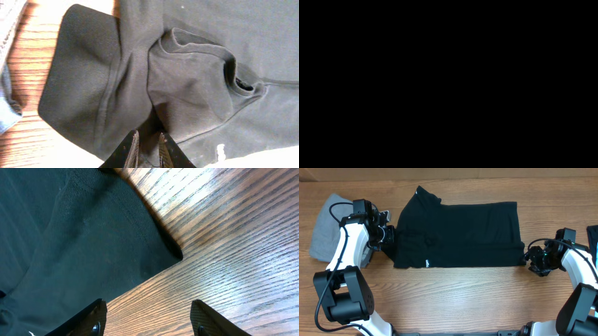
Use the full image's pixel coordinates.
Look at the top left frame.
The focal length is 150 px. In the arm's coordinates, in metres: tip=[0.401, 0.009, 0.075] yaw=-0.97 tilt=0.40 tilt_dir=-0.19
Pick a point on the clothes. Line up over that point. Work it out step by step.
Clothes: at (196, 70)
Going straight down, the gripper lands at: (129, 103)
Error right in the image ≈ 0.081 m
Error up in the image ≈ 0.035 m
Image right, in the arm's axes = (cos(yaw), sin(yaw)) = (cos(-0.97), sin(-0.97)) = (0.565, -0.825)
Image up, in the arm's axes = (-sin(yaw), cos(yaw)) = (0.825, 0.565)
Move = error right × image right + error up × image up = 0.081 × (0.565, -0.825) + 0.035 × (0.825, 0.565) = (0.075, -0.047) m
Goal = tip + move = (0.401, 0.009) + (0.075, -0.047) = (0.476, -0.038) m
Distance to move = √(0.075² + (-0.047)²) = 0.089 m
Already lined up (within 0.02 m)? 0.089 ≥ 0.02, so no
